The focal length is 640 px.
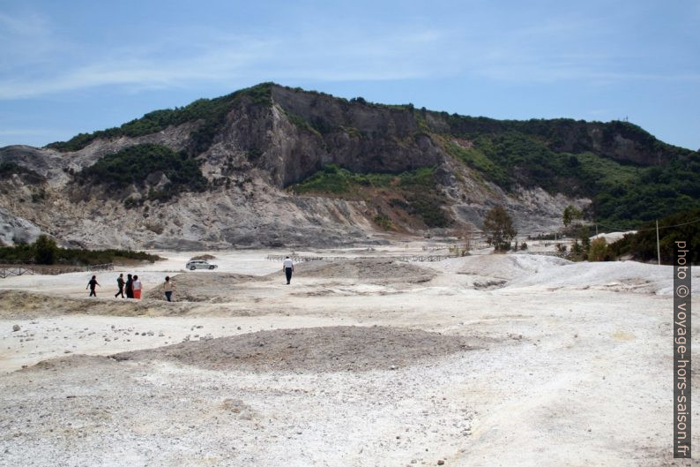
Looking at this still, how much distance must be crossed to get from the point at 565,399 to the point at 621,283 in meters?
17.4

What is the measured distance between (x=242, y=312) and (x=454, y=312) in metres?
7.13

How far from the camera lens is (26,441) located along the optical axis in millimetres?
8328

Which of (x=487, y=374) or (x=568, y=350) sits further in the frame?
(x=568, y=350)

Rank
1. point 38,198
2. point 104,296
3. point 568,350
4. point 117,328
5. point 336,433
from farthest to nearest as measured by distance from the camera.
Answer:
point 38,198 → point 104,296 → point 117,328 → point 568,350 → point 336,433

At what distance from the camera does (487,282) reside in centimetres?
3231

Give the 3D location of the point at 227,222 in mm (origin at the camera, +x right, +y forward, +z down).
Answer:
(-15207, 79750, -1318)

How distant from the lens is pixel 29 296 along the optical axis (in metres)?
24.7

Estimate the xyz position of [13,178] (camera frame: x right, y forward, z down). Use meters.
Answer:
(-39.33, 74.88, -6.39)

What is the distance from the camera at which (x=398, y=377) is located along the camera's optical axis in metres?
12.0

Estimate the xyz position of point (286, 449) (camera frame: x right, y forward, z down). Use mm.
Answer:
(-824, 8375, 2825)

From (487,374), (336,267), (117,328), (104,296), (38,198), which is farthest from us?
(38,198)

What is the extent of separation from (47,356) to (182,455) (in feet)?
28.5

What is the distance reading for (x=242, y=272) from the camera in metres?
43.4

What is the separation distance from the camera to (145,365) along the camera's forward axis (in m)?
13.0

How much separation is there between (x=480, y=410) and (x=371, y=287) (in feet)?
64.6

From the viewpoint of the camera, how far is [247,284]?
1223 inches

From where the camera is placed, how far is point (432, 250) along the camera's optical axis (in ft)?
226

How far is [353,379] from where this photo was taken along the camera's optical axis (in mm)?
11922

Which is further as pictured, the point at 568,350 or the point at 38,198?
the point at 38,198

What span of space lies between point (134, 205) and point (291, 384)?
2845 inches

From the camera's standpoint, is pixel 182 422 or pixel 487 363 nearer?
pixel 182 422

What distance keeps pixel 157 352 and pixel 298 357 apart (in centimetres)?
329
